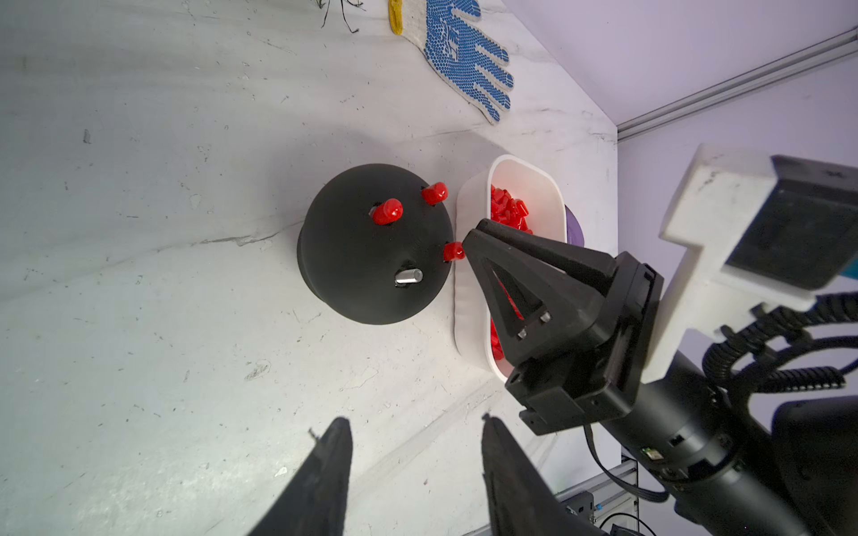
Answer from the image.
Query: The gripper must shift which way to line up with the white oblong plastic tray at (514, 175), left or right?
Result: Right.
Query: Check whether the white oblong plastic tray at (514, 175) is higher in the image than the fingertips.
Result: Yes.
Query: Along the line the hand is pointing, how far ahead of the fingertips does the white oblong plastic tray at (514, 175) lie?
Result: 34.1 cm.
